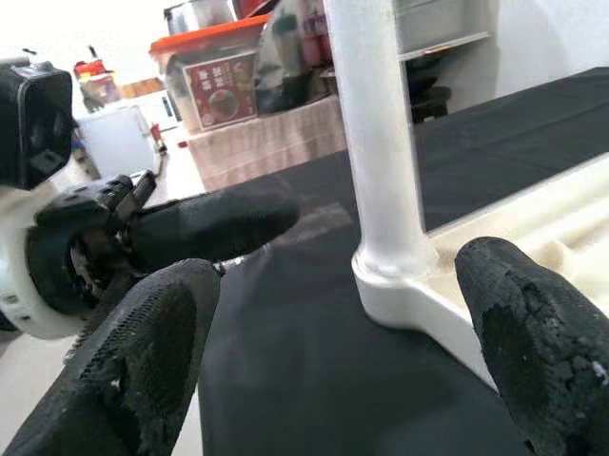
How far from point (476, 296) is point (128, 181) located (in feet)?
0.53

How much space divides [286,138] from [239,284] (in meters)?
0.89

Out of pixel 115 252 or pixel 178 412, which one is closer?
pixel 178 412

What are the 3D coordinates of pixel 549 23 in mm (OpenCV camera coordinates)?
(523, -430, 813)

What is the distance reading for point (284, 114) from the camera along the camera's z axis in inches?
45.10

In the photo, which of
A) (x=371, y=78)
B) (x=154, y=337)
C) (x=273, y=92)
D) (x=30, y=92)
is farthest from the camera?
(x=273, y=92)

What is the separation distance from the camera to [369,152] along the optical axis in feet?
0.73

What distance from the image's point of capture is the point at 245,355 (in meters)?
0.27

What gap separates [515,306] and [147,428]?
0.07 meters

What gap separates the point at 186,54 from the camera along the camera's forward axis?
3.353ft

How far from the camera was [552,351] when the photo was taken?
0.06m

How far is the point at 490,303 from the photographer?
0.269ft

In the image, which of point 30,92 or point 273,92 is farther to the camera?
point 273,92

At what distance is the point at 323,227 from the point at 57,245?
29.1cm

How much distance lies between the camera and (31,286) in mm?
152

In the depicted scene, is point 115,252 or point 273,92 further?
point 273,92

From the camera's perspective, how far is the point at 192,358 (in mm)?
80

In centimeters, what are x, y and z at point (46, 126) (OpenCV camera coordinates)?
(-10.0, -3.8, 14.9)

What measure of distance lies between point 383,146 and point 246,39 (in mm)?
975

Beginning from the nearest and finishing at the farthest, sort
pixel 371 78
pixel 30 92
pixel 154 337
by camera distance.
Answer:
pixel 154 337
pixel 30 92
pixel 371 78

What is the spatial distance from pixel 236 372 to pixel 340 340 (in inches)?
2.85

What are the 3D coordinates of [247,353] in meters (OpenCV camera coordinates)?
(-0.039, 0.090, 0.268)

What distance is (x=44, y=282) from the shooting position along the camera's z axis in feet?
0.50
